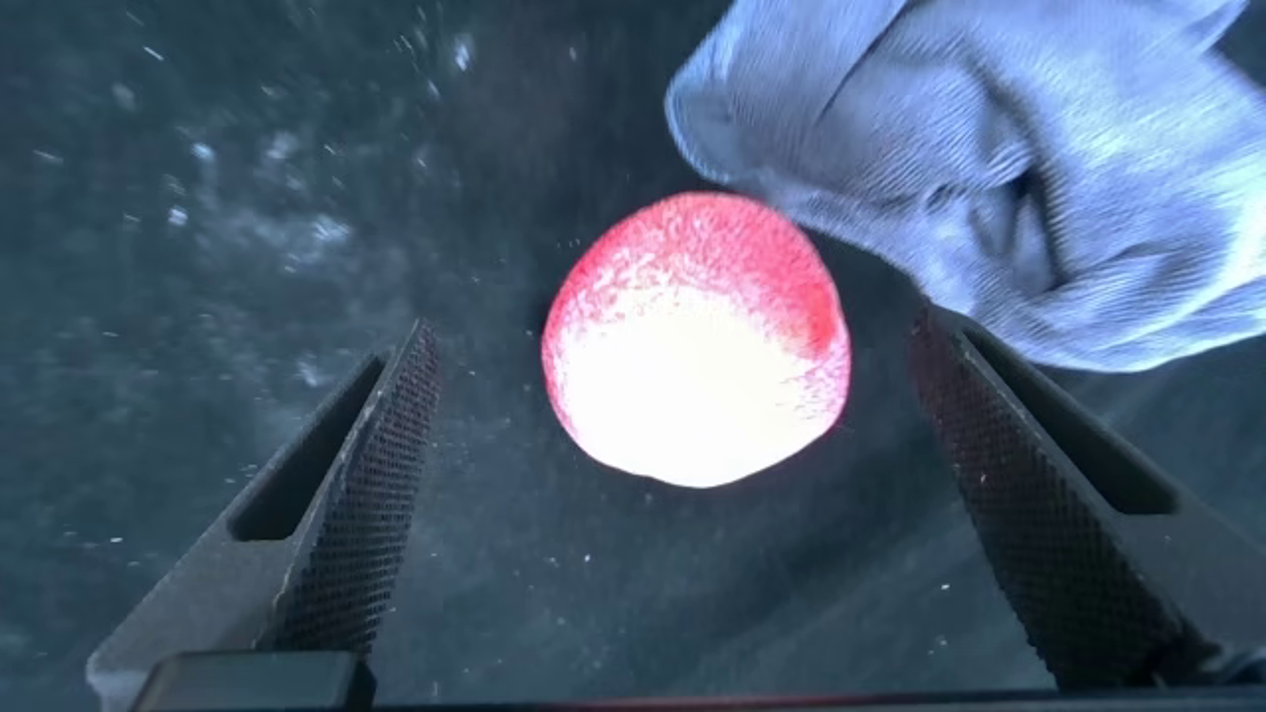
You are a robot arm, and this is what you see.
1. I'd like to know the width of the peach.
around 0.062 metres
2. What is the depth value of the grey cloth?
around 0.130 metres
